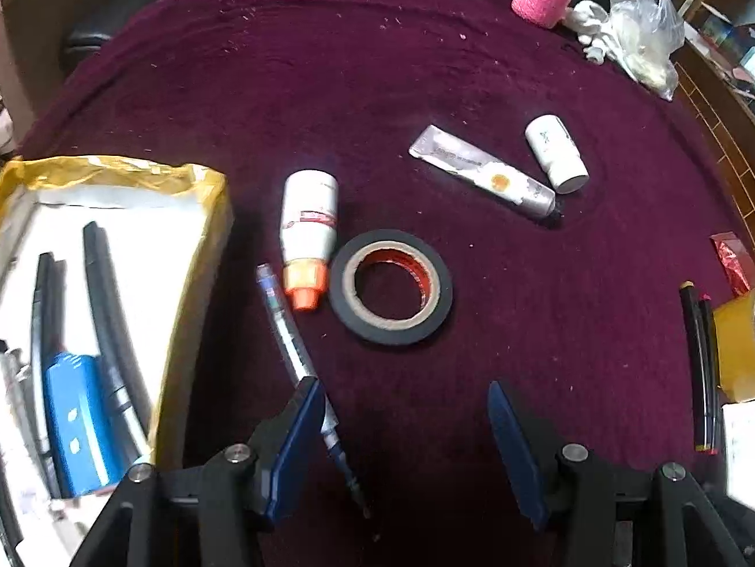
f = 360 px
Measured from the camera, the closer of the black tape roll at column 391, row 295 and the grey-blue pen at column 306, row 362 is the grey-blue pen.
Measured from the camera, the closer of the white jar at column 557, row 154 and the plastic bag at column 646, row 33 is the white jar.
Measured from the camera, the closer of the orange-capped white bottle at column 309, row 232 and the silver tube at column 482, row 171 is the orange-capped white bottle.
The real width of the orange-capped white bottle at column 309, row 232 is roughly 3cm.
